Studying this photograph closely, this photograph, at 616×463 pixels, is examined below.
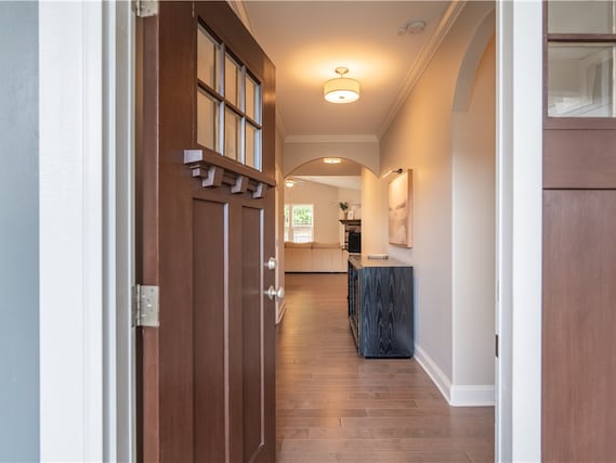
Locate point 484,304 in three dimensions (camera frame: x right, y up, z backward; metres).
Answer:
(1.26, -0.52, -2.55)

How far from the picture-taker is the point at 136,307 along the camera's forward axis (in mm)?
878

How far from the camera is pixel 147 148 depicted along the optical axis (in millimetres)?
903

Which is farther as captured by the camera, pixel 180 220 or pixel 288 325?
pixel 288 325

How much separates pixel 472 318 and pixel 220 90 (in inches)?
88.1

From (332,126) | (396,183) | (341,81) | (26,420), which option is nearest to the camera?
(26,420)

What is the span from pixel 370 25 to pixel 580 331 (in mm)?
2328

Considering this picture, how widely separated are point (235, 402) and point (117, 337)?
683mm

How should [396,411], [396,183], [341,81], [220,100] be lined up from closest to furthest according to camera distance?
[220,100] → [396,411] → [341,81] → [396,183]

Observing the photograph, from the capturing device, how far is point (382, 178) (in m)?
5.26

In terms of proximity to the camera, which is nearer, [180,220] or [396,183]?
[180,220]

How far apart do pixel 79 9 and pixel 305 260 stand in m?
10.2

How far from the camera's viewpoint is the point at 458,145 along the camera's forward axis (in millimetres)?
2530

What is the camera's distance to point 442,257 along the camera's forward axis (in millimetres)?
2763

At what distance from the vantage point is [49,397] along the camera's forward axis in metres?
0.79

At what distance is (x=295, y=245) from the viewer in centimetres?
1092

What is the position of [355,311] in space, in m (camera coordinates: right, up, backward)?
(0.54, -0.90, -4.09)

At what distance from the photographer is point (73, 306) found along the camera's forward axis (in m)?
0.78

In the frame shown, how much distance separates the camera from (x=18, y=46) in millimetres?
810

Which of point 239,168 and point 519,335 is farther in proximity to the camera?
point 239,168

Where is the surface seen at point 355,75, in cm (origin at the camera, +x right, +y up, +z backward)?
(44, 145, -337)

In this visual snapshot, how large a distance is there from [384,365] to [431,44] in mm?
2700

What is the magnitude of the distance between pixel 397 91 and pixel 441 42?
111cm
